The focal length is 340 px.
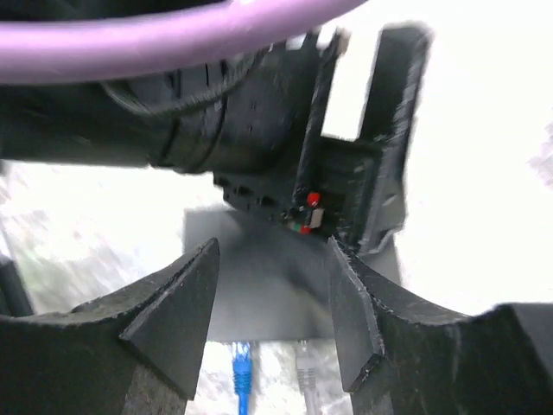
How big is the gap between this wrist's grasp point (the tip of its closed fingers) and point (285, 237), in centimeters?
10.7

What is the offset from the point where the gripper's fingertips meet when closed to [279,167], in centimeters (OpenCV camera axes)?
(0.4, -3.6, 0.9)

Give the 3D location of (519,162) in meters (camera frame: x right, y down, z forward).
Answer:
(0.202, -0.036, 0.288)

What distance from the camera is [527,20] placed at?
1.103ft

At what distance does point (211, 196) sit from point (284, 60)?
6.58 inches

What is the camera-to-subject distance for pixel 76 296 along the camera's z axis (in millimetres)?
271

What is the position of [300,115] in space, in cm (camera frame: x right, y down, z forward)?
(0.7, -3.9, 14.8)

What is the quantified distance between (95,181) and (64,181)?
0.098 ft

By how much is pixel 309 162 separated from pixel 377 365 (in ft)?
0.32

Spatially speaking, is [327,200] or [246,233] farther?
[246,233]

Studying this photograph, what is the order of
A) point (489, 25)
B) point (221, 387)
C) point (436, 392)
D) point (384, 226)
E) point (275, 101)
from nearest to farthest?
1. point (436, 392)
2. point (275, 101)
3. point (384, 226)
4. point (221, 387)
5. point (489, 25)

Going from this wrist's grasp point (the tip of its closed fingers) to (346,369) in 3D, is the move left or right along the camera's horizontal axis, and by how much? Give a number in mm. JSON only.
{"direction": "right", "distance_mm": 25}

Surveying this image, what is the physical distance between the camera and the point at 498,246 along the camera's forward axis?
0.872 feet

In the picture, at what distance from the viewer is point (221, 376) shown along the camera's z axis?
246 mm

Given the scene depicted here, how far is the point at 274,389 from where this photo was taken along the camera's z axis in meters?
0.24

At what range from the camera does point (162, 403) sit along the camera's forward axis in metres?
0.08

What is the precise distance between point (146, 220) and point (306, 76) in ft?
0.67

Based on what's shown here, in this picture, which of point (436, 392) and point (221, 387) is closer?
point (436, 392)

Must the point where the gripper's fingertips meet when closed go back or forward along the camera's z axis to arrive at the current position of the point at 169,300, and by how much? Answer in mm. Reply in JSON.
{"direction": "back", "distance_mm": 61}

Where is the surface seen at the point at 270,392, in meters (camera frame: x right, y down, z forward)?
(-0.009, 0.133, 0.241)

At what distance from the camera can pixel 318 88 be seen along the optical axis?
140 mm

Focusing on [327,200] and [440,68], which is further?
[440,68]

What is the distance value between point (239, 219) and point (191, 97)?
0.558ft

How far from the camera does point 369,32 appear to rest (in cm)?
34.2

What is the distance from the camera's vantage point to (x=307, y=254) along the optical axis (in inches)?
9.84

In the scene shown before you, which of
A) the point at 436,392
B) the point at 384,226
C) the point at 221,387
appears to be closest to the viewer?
the point at 436,392

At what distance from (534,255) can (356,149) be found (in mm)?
211
